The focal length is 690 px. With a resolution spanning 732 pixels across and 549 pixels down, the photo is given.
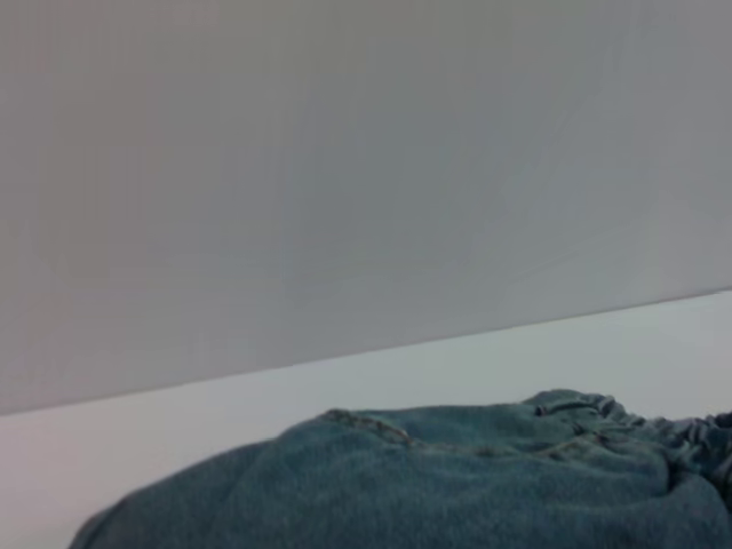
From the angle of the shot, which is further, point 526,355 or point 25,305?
point 526,355

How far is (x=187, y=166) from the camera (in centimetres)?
31.3

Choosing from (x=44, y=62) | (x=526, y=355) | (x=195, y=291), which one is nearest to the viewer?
(x=44, y=62)

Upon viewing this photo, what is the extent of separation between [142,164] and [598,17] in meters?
0.27

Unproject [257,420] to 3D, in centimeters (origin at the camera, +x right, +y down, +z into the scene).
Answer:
(-4.7, 6.8, 33.1)

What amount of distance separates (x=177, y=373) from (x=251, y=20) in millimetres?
172

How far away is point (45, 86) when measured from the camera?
0.898ft

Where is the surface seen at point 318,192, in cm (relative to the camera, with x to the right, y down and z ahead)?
(-2.0, -4.3, 35.2)

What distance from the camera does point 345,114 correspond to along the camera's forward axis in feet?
1.12

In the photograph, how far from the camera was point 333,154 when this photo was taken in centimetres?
34.8

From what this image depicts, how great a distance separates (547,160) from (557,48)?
65mm

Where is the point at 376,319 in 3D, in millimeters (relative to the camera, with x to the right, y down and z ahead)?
(11, 24, 403)

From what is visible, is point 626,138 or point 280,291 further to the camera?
point 626,138

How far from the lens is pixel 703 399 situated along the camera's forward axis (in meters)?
0.40

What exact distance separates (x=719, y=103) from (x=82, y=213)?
42.2 cm

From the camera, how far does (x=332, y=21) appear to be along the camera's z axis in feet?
1.05

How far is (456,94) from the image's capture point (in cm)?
37.2

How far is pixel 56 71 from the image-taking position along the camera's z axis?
0.898 ft

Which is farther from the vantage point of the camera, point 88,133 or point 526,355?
point 526,355

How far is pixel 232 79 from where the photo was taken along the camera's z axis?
1.014 ft

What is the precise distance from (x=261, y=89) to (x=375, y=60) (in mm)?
61

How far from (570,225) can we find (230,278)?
0.23 m

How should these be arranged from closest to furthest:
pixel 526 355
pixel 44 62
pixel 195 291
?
pixel 44 62 → pixel 195 291 → pixel 526 355
